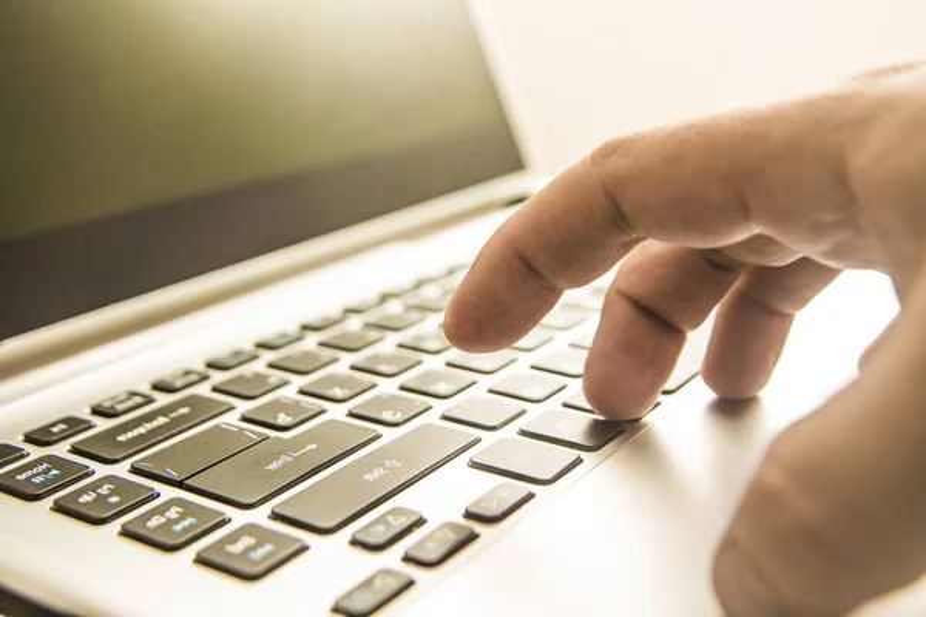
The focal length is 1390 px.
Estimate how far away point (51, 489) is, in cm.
25.1
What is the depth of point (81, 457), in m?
0.267
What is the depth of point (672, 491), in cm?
24.8
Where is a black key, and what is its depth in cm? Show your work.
Pixel: (372, 478)
Edge pixels: (286, 522), (474, 435)
Apparent size = √((474 - 286)² + (522 - 435)²) = 207 px
True size ≈ 3.7 cm
Depth = focal length × true size / apparent size = 1390 × 3.7 / 207 = 24.8 cm
